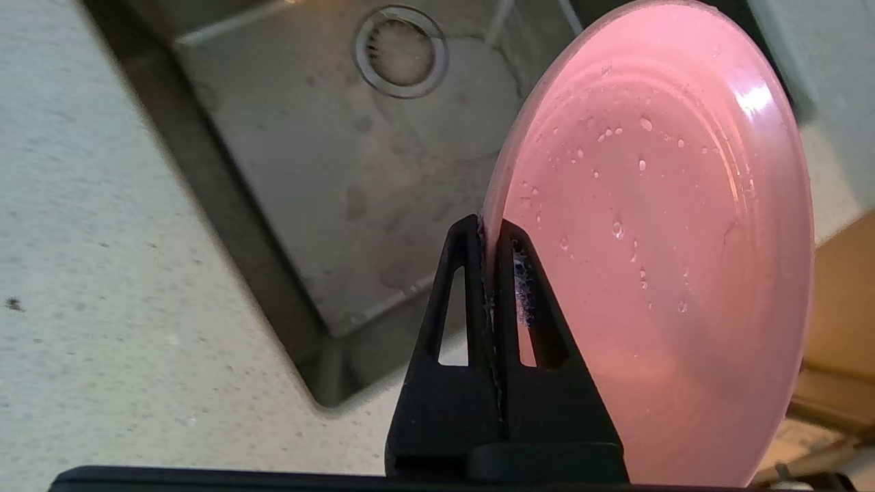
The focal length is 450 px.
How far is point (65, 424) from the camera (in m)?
0.265
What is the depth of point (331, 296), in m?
0.499
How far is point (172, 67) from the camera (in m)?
0.454
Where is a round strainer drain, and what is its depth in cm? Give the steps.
Pixel: (399, 38)
Edges: (354, 52), (446, 52)
Size in pixels = 446 - 354 = 92 px
Real size ≈ 11.2 cm
Depth = focal length × real size / size in pixels = 450 × 11.2 / 92 = 54.8 cm
